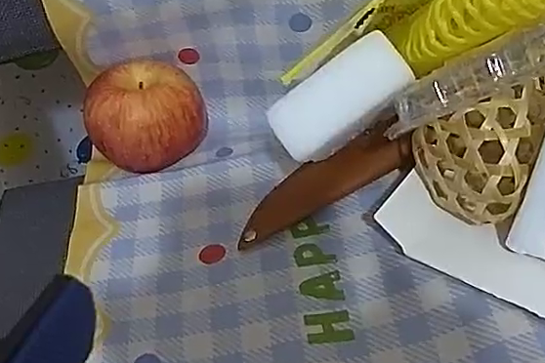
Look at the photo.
Viewed in portrait after a clockwise quarter-turn, does the apple lie toward the top or bottom? Answer in JSON.
=> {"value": "top"}
To drag the apple toward the centre of the photo, which way should it be pulled, left or right? Answer in JSON.
=> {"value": "right"}
